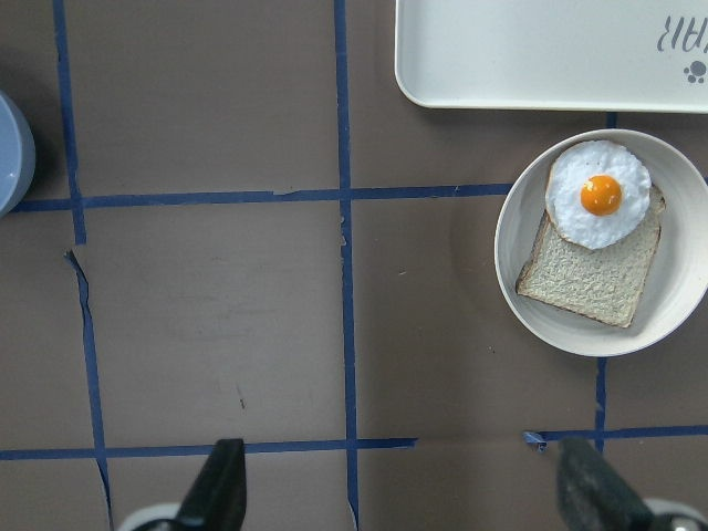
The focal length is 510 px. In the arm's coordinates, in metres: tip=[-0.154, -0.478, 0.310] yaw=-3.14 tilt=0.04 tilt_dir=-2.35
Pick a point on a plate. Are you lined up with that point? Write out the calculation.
Plate: pixel (677, 279)
Where the gripper would land: (364, 300)
Error right in the image: about 0.288 m
Error up in the image: about 0.014 m
Image right, in the arm's axes = (cos(yaw), sin(yaw)) = (cos(-3.14), sin(-3.14)) = (-1.000, -0.002)
Image up, in the arm's axes = (-sin(yaw), cos(yaw)) = (0.002, -1.000)
Move = error right * image right + error up * image up = 0.288 * (-1.000, -0.002) + 0.014 * (0.002, -1.000) = (-0.288, -0.015) m
Target = tip + move = (-0.154, -0.478) + (-0.288, -0.015) = (-0.442, -0.493) m
Length of the move = sqrt((-0.288)^2 + (-0.015)^2) = 0.288 m
Lined up (within 0.02 m)? 0.288 >= 0.02, so no
